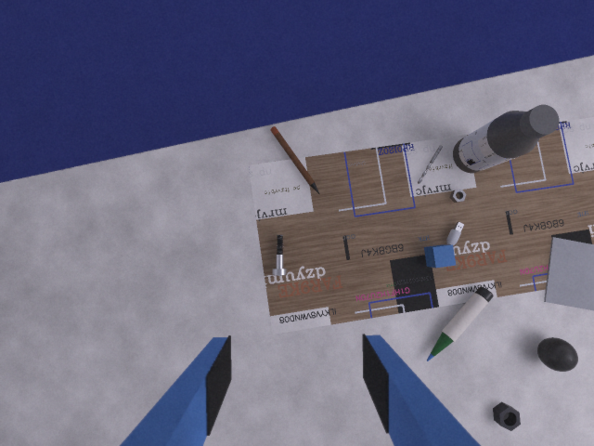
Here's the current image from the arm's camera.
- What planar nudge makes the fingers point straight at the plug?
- Pointing the fingers straight at the plug calls for a shift of 8 inches to the right and 1 inch up.
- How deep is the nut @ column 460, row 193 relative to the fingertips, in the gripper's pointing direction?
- Depth-wise, along the approach, the nut @ column 460, row 193 lies in front of the fingers by 12 inches.
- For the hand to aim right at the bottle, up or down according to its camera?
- In the camera picture, the vertical way to aim at the bottle is up.
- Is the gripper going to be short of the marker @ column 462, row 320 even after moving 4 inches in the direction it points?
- yes
